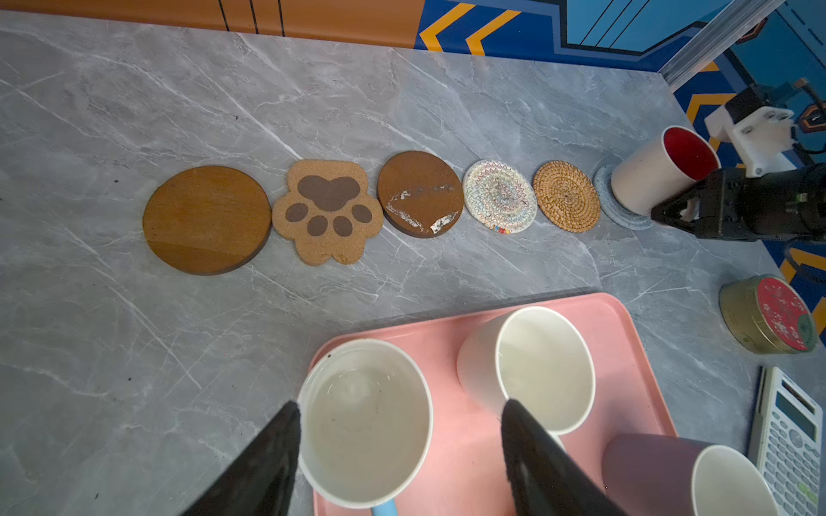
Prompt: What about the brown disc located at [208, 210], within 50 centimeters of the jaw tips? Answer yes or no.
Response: Yes

